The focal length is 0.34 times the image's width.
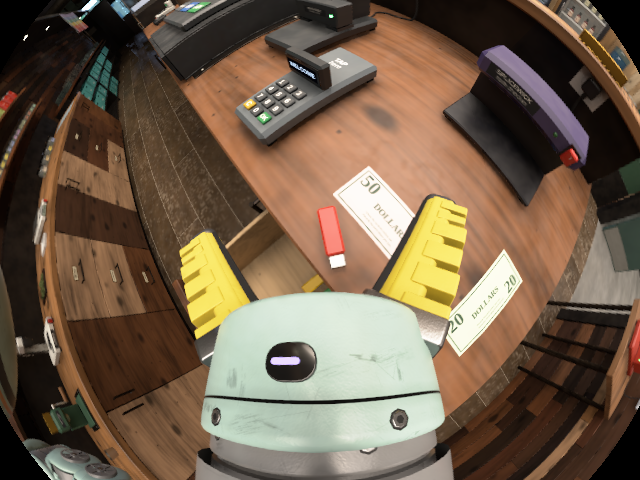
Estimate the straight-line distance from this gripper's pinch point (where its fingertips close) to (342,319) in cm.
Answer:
8.0

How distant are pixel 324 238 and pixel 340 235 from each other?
0.065ft

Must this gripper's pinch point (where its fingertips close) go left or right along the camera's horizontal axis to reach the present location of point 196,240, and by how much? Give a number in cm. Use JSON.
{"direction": "left", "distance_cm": 6.5}

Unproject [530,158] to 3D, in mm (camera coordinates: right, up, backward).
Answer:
(377, 146, -237)

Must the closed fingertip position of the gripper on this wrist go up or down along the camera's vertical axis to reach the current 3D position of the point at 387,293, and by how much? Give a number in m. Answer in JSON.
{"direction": "down", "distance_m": 0.021}

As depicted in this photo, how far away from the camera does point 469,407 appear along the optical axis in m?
0.914

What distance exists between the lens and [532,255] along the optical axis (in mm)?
232

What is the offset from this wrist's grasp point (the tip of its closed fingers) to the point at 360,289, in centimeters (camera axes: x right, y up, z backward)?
(5.1, -6.6, -14.4)

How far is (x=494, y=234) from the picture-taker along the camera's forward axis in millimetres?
248

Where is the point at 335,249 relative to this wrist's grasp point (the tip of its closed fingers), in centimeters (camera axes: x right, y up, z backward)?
(1.9, -1.6, -14.4)

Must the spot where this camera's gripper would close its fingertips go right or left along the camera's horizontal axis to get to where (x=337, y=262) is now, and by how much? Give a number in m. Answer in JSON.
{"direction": "right", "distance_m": 0.022}

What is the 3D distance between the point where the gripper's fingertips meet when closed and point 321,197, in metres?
0.176

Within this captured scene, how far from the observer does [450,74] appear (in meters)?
0.297

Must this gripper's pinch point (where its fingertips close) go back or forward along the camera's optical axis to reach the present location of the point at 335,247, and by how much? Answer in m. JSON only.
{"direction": "forward", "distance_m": 0.144}

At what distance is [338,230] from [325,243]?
0.074ft

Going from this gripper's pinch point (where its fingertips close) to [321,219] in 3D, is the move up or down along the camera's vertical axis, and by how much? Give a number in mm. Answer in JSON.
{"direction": "up", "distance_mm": 21}

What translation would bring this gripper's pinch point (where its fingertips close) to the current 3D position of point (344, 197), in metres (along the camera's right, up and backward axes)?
(0.033, 0.052, -0.164)

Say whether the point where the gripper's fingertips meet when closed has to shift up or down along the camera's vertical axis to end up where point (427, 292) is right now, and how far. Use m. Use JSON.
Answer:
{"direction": "down", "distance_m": 0.021}

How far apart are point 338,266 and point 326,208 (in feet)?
0.242

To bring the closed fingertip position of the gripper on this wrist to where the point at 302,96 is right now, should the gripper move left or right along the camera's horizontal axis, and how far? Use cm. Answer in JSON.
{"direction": "left", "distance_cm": 2.5}
